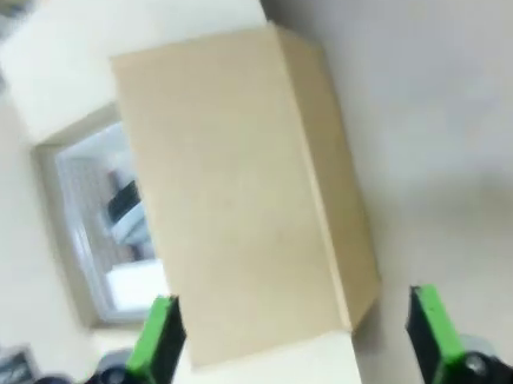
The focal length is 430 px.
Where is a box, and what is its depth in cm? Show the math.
Pixel: (232, 118)
Edges: (211, 37), (287, 342)
Size in the image = sqrt((287 - 211)**2 + (342 - 37)**2) = 314 px
True size ~ 24.4 cm
Distance = focal length * true size / size in the image = 430 * 24.4 / 314 = 33.4 cm
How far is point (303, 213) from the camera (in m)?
0.31
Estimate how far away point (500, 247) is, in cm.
34.6
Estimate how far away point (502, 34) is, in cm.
32.4
